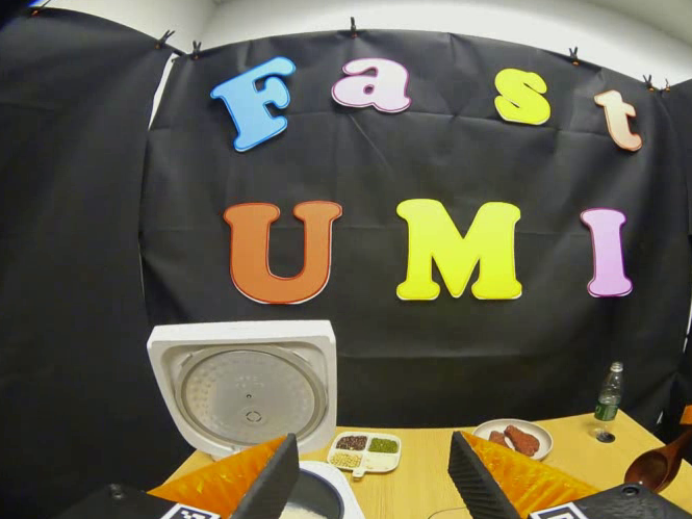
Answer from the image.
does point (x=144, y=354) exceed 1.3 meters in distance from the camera no
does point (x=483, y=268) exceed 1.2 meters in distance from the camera no
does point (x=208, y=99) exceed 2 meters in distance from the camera no
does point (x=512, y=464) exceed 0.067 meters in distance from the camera yes
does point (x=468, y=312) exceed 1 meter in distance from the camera no
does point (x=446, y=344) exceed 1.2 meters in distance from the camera no
